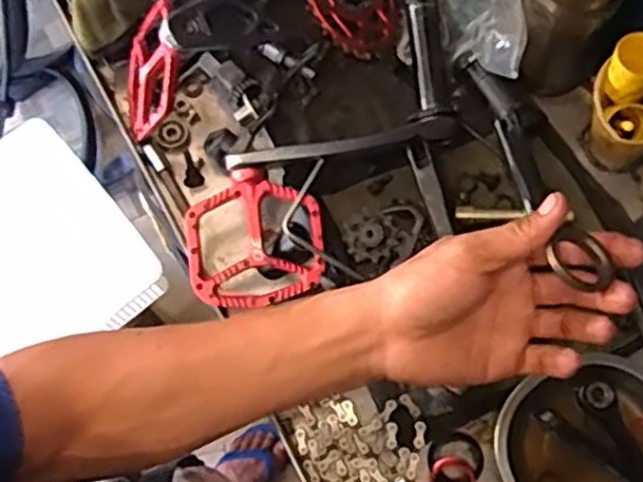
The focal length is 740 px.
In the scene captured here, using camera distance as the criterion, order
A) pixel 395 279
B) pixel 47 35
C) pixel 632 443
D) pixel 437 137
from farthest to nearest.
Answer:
pixel 47 35 → pixel 437 137 → pixel 632 443 → pixel 395 279

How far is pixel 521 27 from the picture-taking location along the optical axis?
1.998ft

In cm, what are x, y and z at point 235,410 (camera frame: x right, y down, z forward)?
(-5.1, 10.0, 43.5)

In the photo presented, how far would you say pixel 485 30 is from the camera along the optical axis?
25.41 inches

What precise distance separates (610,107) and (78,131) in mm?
1354

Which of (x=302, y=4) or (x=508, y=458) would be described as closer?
(x=508, y=458)

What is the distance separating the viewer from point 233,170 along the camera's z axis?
0.620 meters

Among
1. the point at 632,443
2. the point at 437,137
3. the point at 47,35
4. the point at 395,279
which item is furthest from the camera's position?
the point at 47,35

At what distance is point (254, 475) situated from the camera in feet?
4.556

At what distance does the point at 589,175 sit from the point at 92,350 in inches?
17.83

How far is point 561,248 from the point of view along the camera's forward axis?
1.425ft

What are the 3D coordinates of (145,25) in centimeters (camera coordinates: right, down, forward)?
(-16.1, -19.7, 69.0)

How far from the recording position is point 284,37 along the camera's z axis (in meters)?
0.675

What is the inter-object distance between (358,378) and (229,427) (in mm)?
84

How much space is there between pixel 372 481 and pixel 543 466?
0.462 feet

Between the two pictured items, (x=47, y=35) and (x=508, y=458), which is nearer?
(x=508, y=458)

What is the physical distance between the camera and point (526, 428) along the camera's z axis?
59.8cm

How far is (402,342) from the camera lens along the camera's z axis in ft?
1.396

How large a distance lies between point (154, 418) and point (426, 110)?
365 millimetres

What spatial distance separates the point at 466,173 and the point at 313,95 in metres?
0.161

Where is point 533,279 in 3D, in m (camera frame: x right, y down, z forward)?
(0.128, 0.023, 0.442)

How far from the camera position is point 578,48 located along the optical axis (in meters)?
0.636

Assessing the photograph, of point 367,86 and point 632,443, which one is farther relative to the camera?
point 367,86
